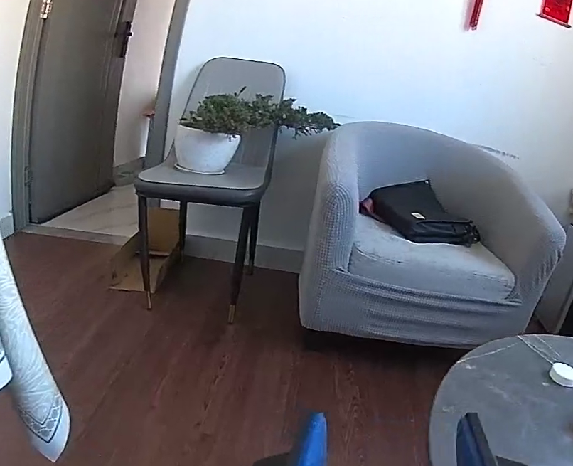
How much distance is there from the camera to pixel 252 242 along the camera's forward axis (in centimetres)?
172.0

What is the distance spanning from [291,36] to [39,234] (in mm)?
1472

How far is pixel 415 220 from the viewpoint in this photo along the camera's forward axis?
126.7 cm

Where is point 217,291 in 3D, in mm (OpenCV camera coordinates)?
(-256, 206, 1594)

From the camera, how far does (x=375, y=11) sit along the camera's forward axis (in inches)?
58.51

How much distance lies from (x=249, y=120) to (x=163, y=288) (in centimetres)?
67.4

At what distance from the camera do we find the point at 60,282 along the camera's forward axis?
1.517 metres

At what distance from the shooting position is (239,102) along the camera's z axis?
4.357ft

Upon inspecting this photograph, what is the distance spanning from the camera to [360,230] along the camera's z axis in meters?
1.232

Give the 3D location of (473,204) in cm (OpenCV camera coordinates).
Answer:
(61.6, -11.0, 137.3)

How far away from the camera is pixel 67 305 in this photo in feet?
4.493

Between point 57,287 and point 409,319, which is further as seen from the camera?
point 57,287

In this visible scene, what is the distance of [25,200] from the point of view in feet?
6.484

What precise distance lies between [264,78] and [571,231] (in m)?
1.350

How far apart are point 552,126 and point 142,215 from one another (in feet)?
5.133

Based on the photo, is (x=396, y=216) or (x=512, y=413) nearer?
(x=512, y=413)

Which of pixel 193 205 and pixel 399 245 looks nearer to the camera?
pixel 399 245

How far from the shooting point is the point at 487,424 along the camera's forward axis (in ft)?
0.956

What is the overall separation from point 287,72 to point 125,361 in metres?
1.143

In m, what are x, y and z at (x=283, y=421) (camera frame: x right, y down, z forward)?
(-0.020, 0.445, 0.981)

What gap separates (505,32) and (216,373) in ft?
5.163

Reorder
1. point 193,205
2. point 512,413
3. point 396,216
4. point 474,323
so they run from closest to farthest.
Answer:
point 512,413, point 474,323, point 396,216, point 193,205

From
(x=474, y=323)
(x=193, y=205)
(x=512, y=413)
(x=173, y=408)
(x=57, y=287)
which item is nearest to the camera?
(x=512, y=413)
